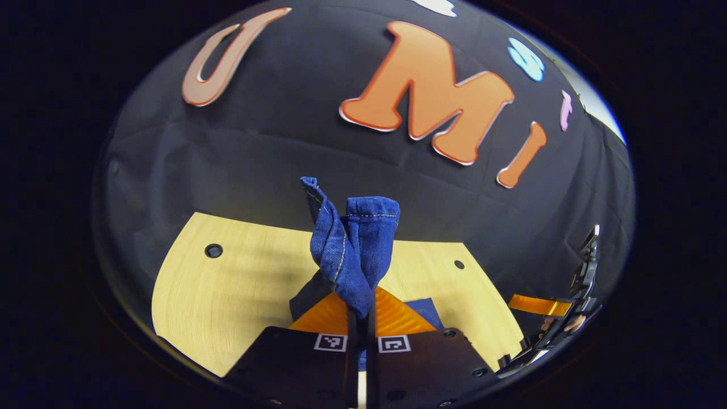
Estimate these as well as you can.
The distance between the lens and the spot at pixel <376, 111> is 12 inches.
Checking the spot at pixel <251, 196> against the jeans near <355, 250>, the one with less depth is the jeans near <355, 250>.
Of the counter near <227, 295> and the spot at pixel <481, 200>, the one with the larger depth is the spot at pixel <481, 200>.
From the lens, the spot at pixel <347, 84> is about 10 inches away.
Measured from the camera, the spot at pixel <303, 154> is 15 inches away.
